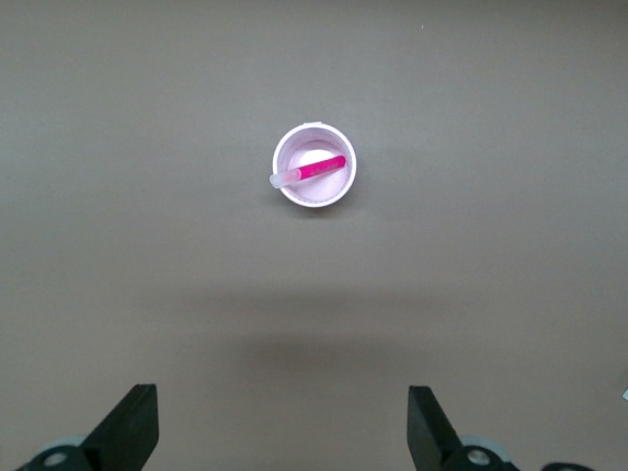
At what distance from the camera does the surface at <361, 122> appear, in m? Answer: about 0.543 m
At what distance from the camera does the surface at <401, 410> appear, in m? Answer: about 0.575 m
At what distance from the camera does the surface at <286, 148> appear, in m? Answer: about 0.484 m
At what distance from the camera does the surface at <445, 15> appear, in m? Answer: about 0.529 m
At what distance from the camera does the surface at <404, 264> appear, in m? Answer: about 0.557 m
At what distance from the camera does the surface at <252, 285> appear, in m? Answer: about 0.566 m
